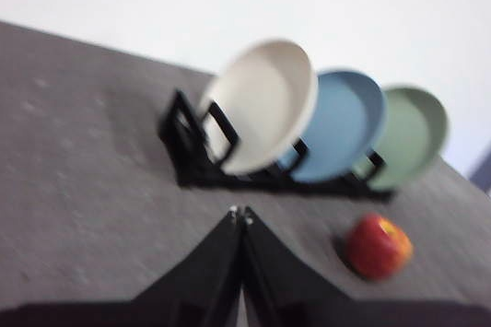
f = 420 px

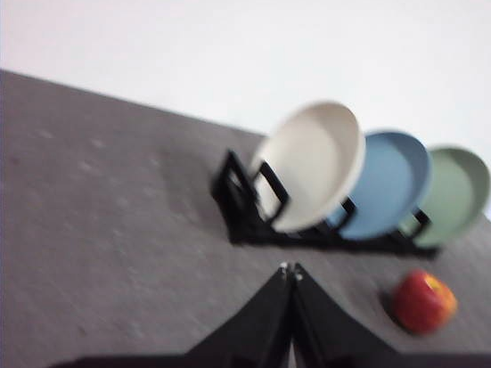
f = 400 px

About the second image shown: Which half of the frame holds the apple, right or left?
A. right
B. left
A
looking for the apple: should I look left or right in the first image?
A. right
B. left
A
